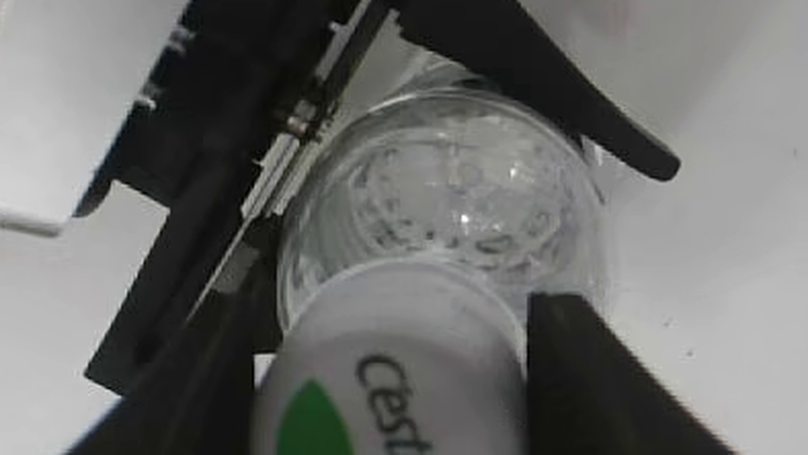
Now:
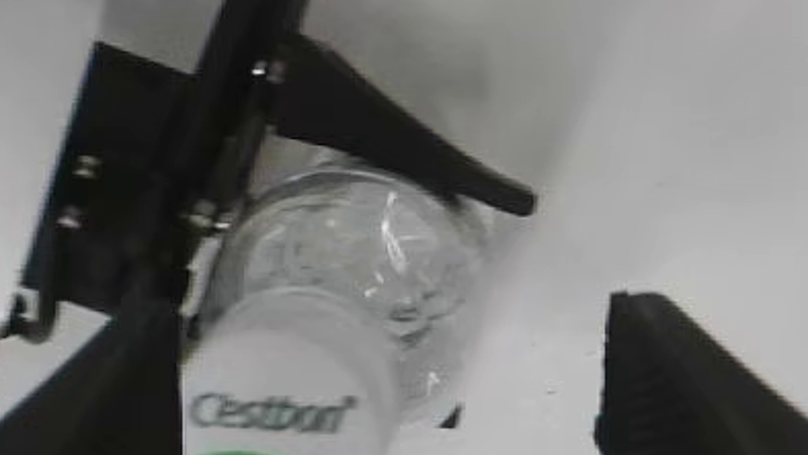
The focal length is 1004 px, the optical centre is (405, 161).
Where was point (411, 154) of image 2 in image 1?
[552, 89]
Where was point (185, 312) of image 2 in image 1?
[247, 213]
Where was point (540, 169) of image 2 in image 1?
[671, 119]
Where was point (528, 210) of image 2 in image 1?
[668, 176]
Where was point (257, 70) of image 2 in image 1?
out of view
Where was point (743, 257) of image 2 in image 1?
out of view
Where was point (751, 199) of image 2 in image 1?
out of view
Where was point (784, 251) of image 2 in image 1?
out of view
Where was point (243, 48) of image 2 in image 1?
out of view
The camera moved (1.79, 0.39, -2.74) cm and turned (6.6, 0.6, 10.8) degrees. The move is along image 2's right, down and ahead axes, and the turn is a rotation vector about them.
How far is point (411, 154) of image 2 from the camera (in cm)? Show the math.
Match in image 1: (552, 89)
Lens distortion: small
Corrected for the turn = (552, 89) rotated by (-6.6, -0.6, -10.8) degrees = (536, 179)
Shift in x = 536 - 411 = 125 px
Pixels from centre = 536 - 405 = 131 px
Depth = (focal length × move right - pixels from centre × move ahead) / shift = (1004 × 1.79 - 131 × (-2.74)) / 125 = (1797.16 - (-358.94)) / 125 = 2156.1 / 125 = 17.2 cm
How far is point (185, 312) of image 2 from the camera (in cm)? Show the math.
Match in image 1: (247, 213)
Lens distortion: small
Corrected for the turn = (247, 213) rotated by (-6.6, -0.6, -10.8) degrees = (258, 360)
Shift in x = 258 - 185 = 73 px
Pixels from centre = 258 - 405 = -147 px
Depth = (focal length × move right - pixels from centre × move ahead) / shift = (1004 × 1.79 - (-147) × (-2.74)) / 73 = (1797.16 - 402.78) / 73 = 1394.38 / 73 = 19.1 cm
